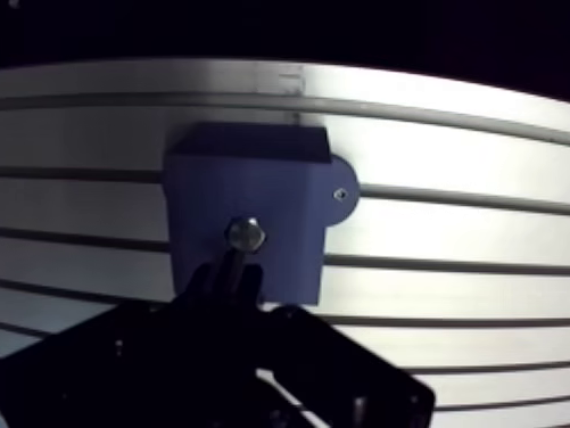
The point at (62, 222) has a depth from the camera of 284 mm.
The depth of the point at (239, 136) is 221 mm.
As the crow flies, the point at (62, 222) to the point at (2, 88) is 106 mm.
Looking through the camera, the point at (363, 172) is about 257 mm away.
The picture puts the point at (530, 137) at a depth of 245 mm.
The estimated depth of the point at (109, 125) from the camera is 254 mm.
